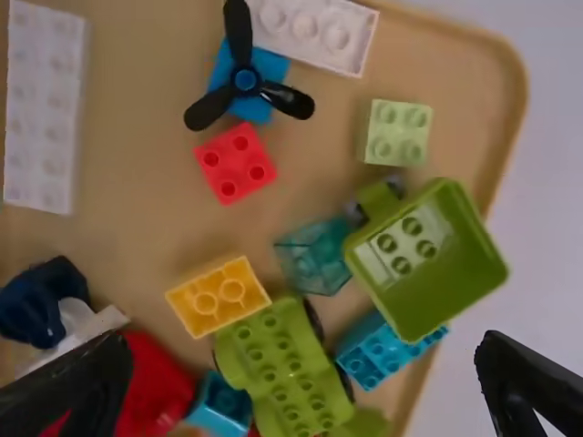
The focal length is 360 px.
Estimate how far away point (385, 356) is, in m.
0.213
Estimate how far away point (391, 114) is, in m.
0.178
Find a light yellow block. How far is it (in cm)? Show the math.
Location: (219, 298)
Opposite edges: (179, 317), (256, 279)
Size in the image = sqrt((256 - 179)**2 + (317 - 279)**2) = 86 px
Actual size ~ 4.6 cm
Distance = focal length * actual size / size in the image = 360 * 4.6 / 86 = 19.3 cm
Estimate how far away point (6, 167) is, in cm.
17.7
